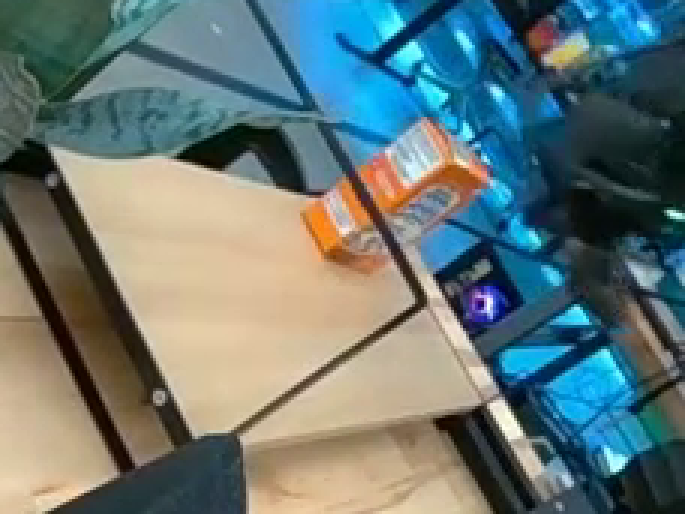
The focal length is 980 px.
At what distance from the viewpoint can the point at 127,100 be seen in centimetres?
37.4

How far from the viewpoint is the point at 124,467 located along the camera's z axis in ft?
1.621

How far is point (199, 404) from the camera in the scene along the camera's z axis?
1.621ft

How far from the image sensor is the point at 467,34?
3.495 meters

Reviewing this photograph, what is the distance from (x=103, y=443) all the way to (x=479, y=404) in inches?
16.17

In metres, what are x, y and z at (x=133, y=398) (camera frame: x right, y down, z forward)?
(-0.106, 0.074, 0.523)

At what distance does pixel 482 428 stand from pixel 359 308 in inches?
8.29

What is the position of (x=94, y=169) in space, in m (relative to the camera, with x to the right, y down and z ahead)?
(-0.128, -0.045, 0.540)

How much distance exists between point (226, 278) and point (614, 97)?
259 millimetres

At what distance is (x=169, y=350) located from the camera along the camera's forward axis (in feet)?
1.647

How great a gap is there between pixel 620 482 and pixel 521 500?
9.2cm

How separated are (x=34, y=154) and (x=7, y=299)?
8.4 centimetres

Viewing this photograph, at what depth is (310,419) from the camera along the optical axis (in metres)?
0.577

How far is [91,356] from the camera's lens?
20.46 inches

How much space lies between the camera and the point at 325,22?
3.638m

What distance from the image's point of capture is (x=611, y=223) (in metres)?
0.632

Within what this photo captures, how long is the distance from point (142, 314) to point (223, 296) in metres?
0.085

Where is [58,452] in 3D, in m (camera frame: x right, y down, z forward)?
(-0.128, 0.091, 0.465)
